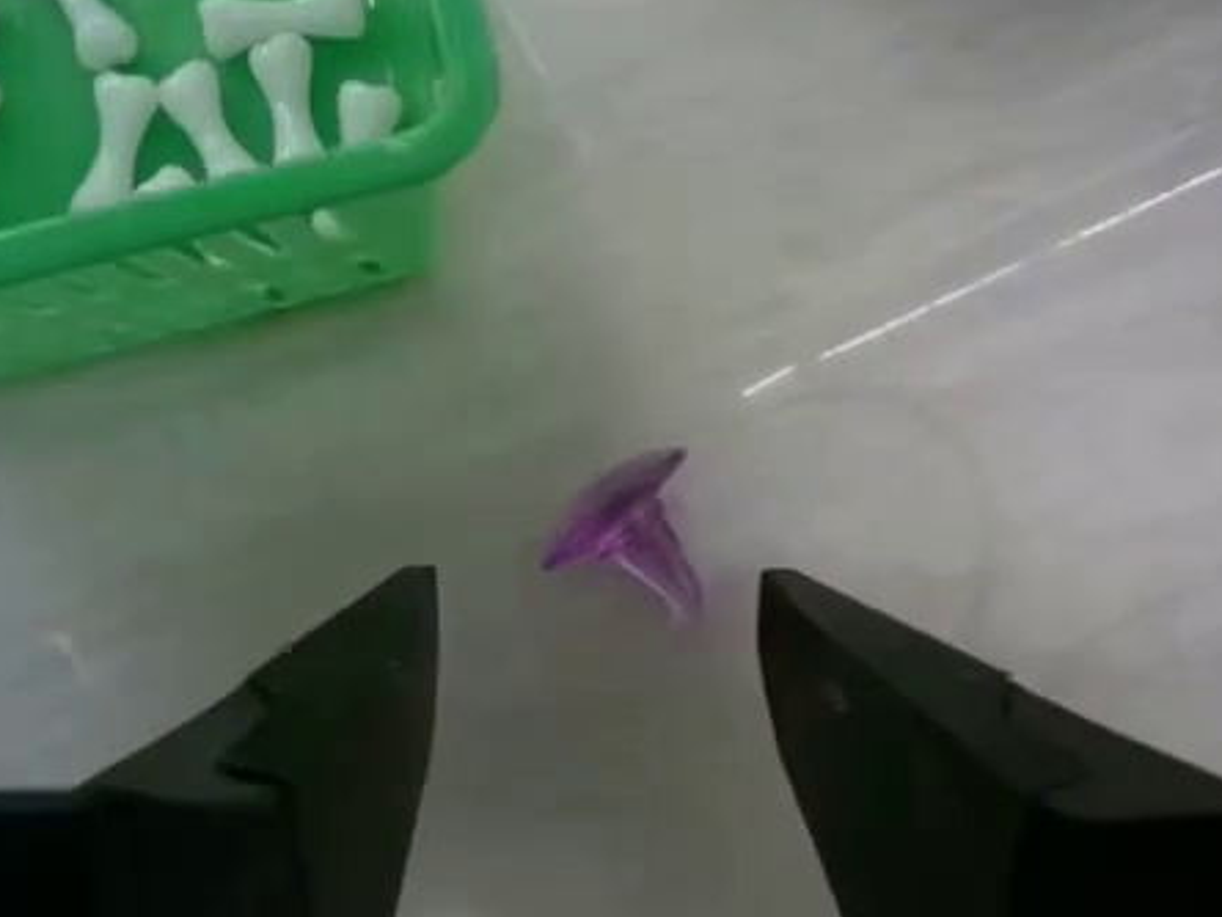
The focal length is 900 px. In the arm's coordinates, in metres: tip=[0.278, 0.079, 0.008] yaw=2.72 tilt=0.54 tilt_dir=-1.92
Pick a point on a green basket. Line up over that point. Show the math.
Green basket: at (48, 254)
Spot straight below the gripper: (597, 609)
Offset right in the picture ≈ -0.050 m
Offset up in the picture ≈ 0.030 m
Picture right, in the arm's axes = (cos(yaw), sin(yaw)) = (cos(2.72), sin(2.72)) = (-0.912, 0.409)
Picture up, in the arm's axes = (-sin(yaw), cos(yaw)) = (-0.409, -0.912)
Move = offset right × picture right + offset up × picture up = -0.050 × (-0.912, 0.409) + 0.030 × (-0.409, -0.912) = (0.033, -0.048) m
Target = tip + move = (0.278, 0.079) + (0.033, -0.048) = (0.311, 0.031) m
Distance to move = √(0.033² + (-0.048)²) = 0.058 m
Lined up to begin with (within 0.02 m)? 0.058 ≥ 0.02, so no
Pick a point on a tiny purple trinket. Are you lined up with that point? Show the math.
Tiny purple trinket: at (623, 530)
Spot straight below the gripper: (597, 609)
Offset right in the picture ≈ 0.004 m
Offset up in the picture ≈ 0.011 m
Picture right, in the arm's axes = (cos(yaw), sin(yaw)) = (cos(2.72), sin(2.72)) = (-0.912, 0.409)
Picture up, in the arm's axes = (-sin(yaw), cos(yaw)) = (-0.409, -0.912)
Move = offset right × picture right + offset up × picture up = 0.004 × (-0.912, 0.409) + 0.011 × (-0.409, -0.912) = (-0.008, -0.008) m
Target = tip + move = (0.278, 0.079) + (-0.008, -0.008) = (0.270, 0.071) m
Distance to move = √((-0.008)² + (-0.008)²) = 0.011 m
Lined up (within 0.02 m)? 0.011 < 0.02, so yes
